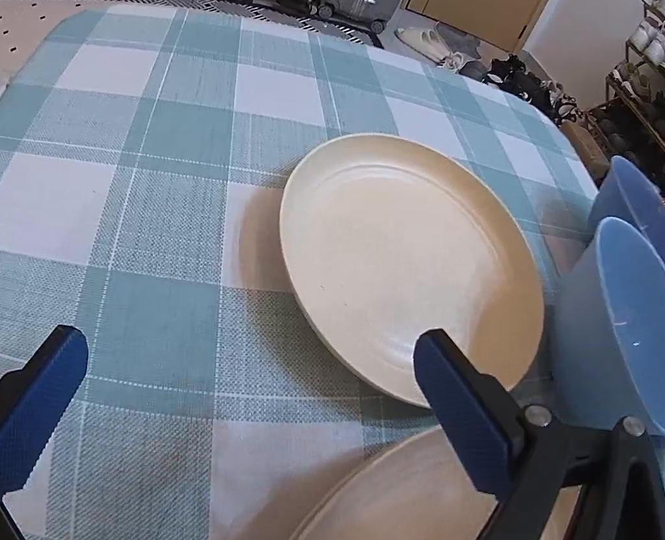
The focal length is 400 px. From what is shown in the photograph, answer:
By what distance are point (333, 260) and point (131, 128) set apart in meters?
0.202

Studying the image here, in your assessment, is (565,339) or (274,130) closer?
(565,339)

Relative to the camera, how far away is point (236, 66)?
379 millimetres

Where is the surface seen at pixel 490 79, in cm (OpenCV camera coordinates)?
(92.3, -99.2, 189.1)

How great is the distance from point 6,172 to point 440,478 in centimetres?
38.1

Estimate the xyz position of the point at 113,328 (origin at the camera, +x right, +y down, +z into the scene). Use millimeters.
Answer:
(-128, 39, 209)

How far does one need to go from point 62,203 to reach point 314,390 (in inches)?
8.54

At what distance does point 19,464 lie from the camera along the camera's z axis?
5.8 centimetres

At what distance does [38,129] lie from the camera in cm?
24.9

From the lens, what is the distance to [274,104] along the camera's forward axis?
1.201 feet

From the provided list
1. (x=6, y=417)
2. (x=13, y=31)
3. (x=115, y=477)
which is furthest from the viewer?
(x=13, y=31)

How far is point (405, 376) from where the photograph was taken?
0.849 ft

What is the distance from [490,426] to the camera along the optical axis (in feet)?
0.252

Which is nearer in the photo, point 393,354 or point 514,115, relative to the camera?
point 393,354

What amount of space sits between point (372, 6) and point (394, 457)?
2148 millimetres

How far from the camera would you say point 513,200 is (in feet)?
1.437

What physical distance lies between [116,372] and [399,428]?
7.15 inches

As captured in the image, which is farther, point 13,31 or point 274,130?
point 13,31

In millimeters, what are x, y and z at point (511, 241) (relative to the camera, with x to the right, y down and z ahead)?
(173, -21, 352)

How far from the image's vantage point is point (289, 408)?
23.1 centimetres

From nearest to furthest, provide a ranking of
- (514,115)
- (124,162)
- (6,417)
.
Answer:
(6,417)
(124,162)
(514,115)

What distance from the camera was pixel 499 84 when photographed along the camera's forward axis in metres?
1.929
